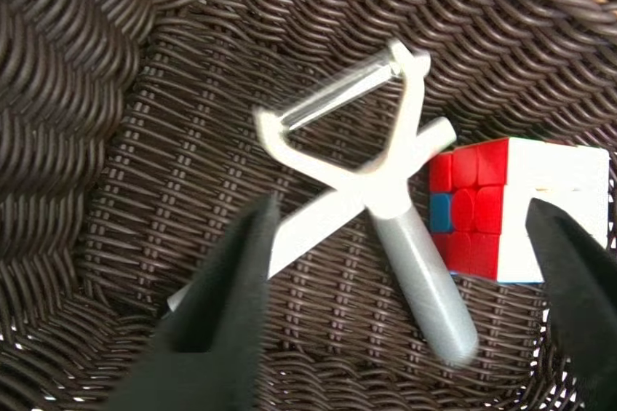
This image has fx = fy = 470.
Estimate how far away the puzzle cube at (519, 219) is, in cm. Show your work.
Actual span ≈ 5.6 cm
Endpoints: (519, 138), (519, 281)
Span in pixels = 281 - 138 = 143 px
Depth = focal length × actual span / span in pixels = 470 × 5.6 / 143 = 18.4 cm
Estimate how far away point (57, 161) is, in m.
0.157
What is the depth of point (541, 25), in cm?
16.5
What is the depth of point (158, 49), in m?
0.191
